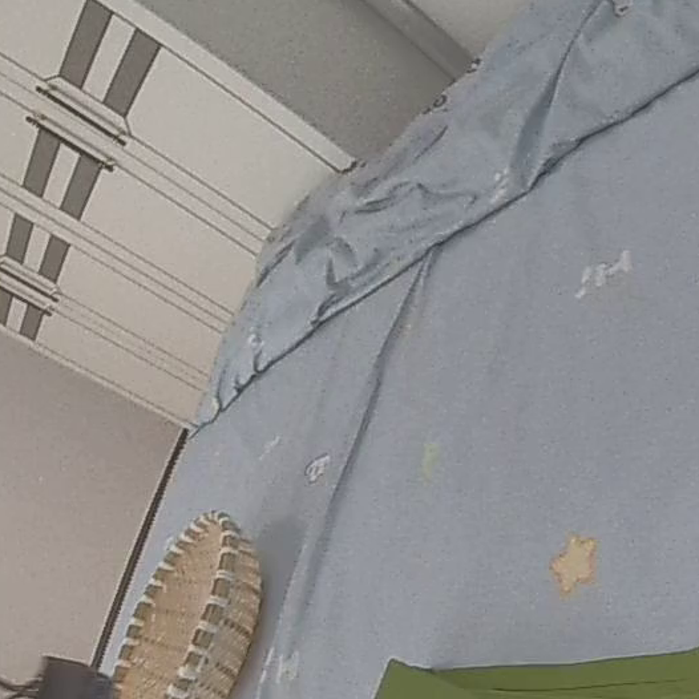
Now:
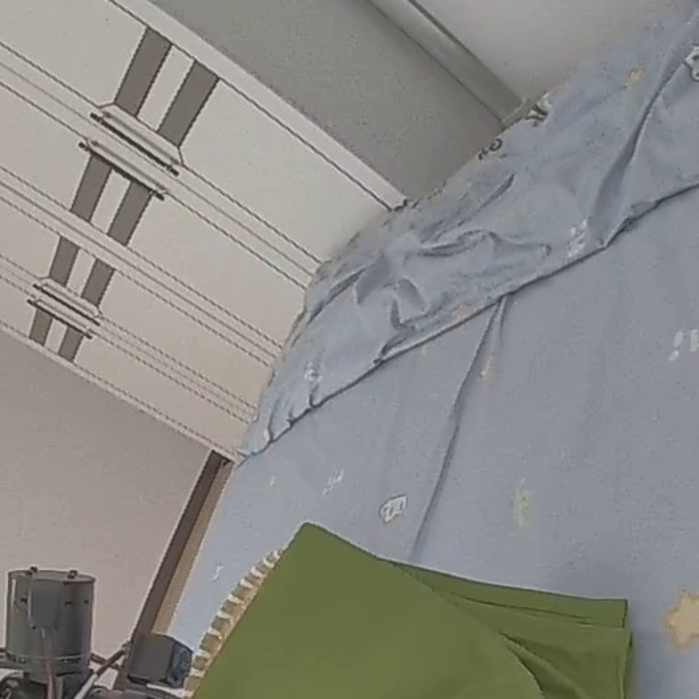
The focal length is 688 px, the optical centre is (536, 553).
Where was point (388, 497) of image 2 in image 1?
[314, 457]
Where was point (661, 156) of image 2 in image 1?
[581, 93]
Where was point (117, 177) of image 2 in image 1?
[66, 150]
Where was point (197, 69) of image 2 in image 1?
[139, 37]
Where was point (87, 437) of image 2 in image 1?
[56, 417]
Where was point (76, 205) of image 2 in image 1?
[28, 181]
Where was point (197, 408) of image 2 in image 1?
[156, 381]
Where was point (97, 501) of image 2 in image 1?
[59, 482]
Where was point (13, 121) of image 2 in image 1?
out of view
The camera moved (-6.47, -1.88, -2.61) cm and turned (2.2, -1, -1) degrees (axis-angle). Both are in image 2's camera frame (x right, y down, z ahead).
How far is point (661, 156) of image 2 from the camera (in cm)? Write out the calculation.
Same point in image 1: (581, 93)
Lens distortion: too large to triangulate
Estimated depth: about 64.3 cm
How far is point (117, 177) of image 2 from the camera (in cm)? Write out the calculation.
Same point in image 1: (66, 150)
Lens distortion: too large to triangulate
Estimated depth: about 139.5 cm
